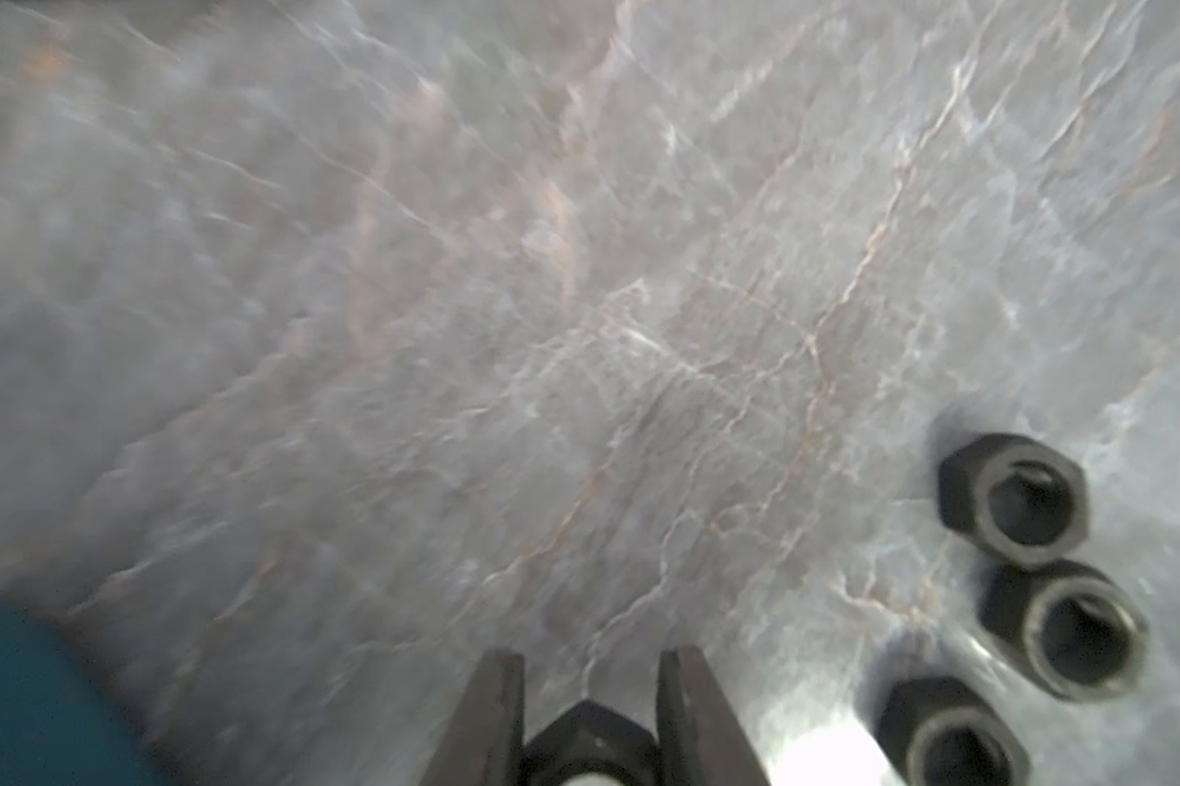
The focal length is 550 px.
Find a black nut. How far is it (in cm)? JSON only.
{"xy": [1012, 489], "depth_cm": 10.9}
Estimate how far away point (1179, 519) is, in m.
0.109
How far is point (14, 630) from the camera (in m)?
0.118
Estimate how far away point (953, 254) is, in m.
0.117
